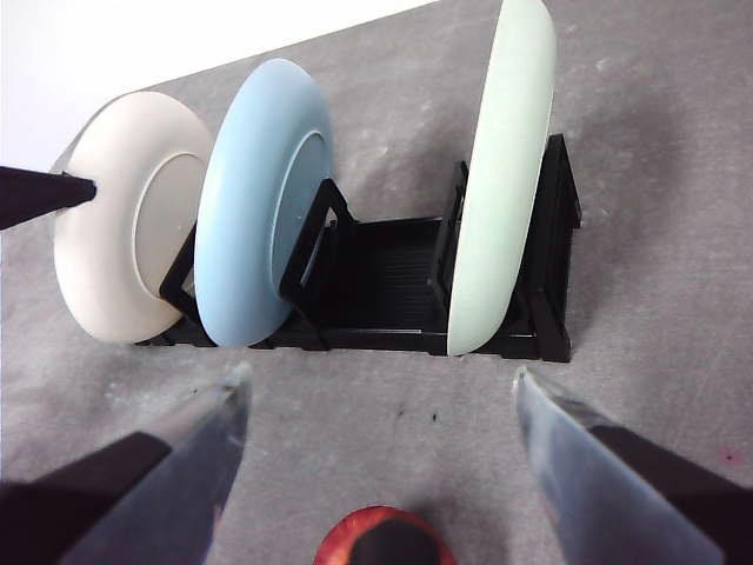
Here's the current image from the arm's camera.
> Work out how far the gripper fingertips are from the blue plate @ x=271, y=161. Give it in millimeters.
Measured from the fingertips, the blue plate @ x=271, y=161 is 198mm away.
